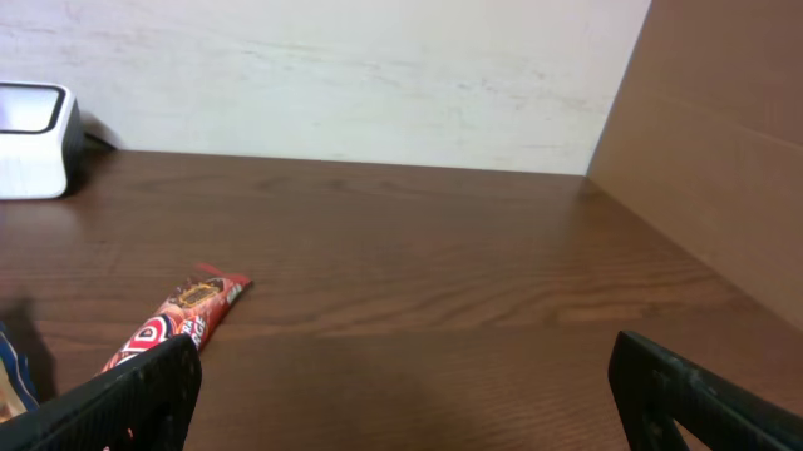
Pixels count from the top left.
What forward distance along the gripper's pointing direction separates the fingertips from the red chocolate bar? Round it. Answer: 16 cm
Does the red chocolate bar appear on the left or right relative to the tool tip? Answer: Left
